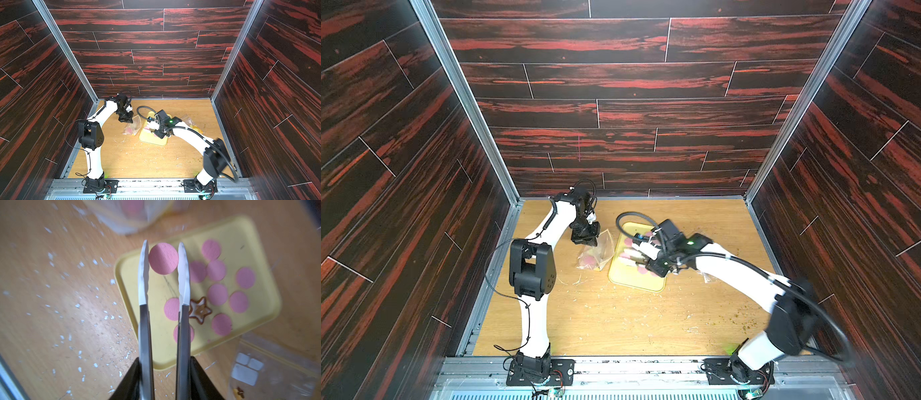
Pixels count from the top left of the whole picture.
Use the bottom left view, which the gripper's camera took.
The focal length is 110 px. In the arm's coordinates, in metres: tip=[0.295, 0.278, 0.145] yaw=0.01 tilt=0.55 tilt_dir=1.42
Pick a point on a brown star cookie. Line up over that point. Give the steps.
Brown star cookie: pixel (200, 310)
Where the gripper would land: (156, 331)
Error right in the picture ≈ 0.082 m
Error up in the picture ≈ 0.041 m
Picture right, in the arm's axes = (cos(yaw), sin(yaw)) = (cos(0.01), sin(0.01)) = (1.000, 0.010)
Picture up, in the arm's axes = (-sin(yaw), cos(yaw)) = (-0.010, 1.000)
Move = error right × picture right + error up × picture up = 0.082 × (1.000, 0.010) + 0.041 × (-0.010, 1.000) = (0.082, 0.042) m
Target = tip + move = (0.295, 0.278) + (0.082, 0.042) = (0.377, 0.320) m
Distance to move = √(0.082² + 0.042²) = 0.092 m
Lined up before the move (within 0.02 m)? 0.092 ≥ 0.02, so no
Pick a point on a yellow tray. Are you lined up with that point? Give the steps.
Yellow tray: pixel (257, 243)
Where the gripper would land: (156, 331)
Error right in the picture ≈ 0.219 m
Error up in the picture ≈ 0.180 m
Picture right, in the arm's axes = (cos(yaw), sin(yaw)) = (cos(0.01), sin(0.01)) = (1.000, 0.010)
Picture up, in the arm's axes = (-sin(yaw), cos(yaw)) = (-0.010, 1.000)
Move = error right × picture right + error up × picture up = 0.219 × (1.000, 0.010) + 0.180 × (-0.010, 1.000) = (0.217, 0.182) m
Target = tip + move = (0.295, 0.278) + (0.217, 0.182) = (0.512, 0.460) m
Distance to move = √(0.217² + 0.182²) = 0.283 m
Lined up (within 0.02 m)? 0.283 ≥ 0.02, so no
